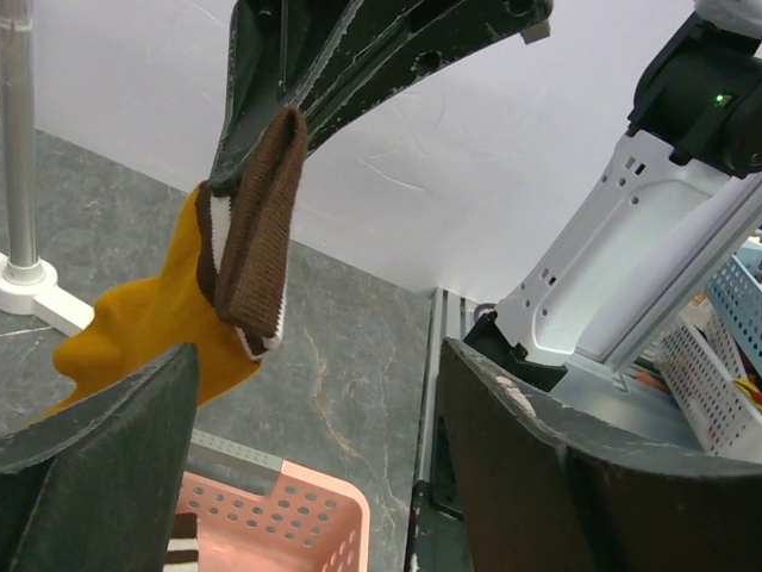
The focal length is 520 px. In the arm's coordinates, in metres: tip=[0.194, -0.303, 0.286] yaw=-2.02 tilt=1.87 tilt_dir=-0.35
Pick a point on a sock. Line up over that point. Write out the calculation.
Sock: at (195, 304)
Where the gripper would land: below the image
Error right in the image ~ -0.039 m
Error up in the image ~ 0.035 m
Image right, in the arm's axes = (cos(yaw), sin(yaw)) = (cos(-2.02), sin(-2.02)) = (-0.434, -0.901)
Image up, in the arm's axes = (-sin(yaw), cos(yaw)) = (0.901, -0.434)
Move = error right * image right + error up * image up = -0.039 * (-0.434, -0.901) + 0.035 * (0.901, -0.434) = (0.048, 0.020) m
Target = tip + move = (0.194, -0.303) + (0.048, 0.020) = (0.242, -0.283) m
Distance to move = sqrt(0.048**2 + 0.020**2) = 0.052 m
Lined up before moving (within 0.02 m)? 0.052 >= 0.02, so no
